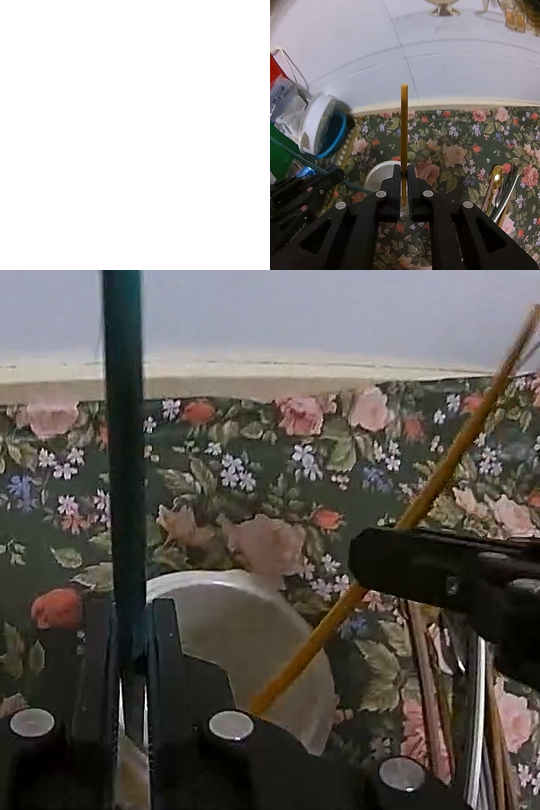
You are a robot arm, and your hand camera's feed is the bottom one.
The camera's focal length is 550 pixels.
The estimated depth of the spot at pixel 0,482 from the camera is 304 mm.
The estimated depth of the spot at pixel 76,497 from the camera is 319 mm.
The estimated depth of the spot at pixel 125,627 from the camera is 106 mm.
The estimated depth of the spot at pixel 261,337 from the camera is 377 mm.
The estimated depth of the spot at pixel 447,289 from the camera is 411 mm.
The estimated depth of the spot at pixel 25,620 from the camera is 265 mm.
